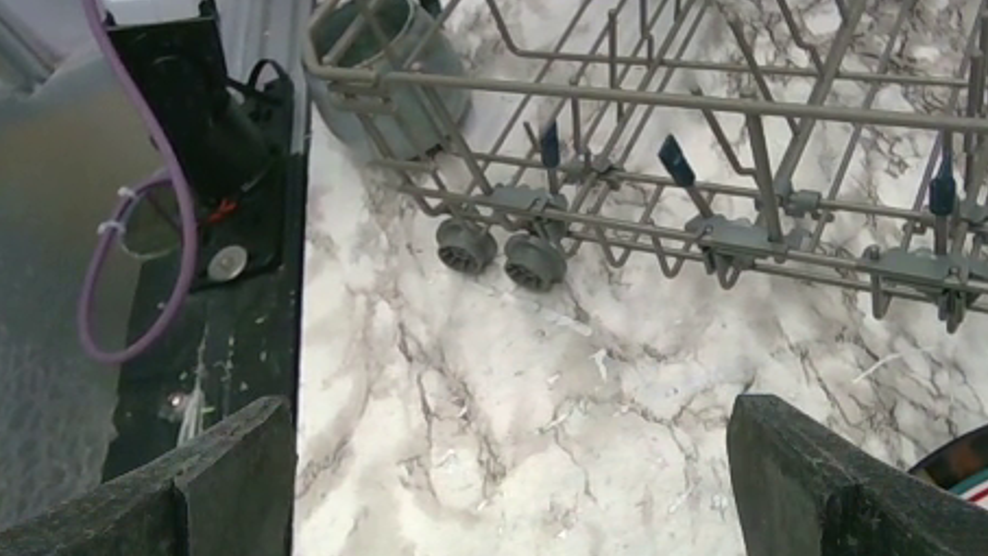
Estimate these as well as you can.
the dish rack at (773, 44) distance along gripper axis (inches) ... 15.0
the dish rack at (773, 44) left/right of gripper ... right
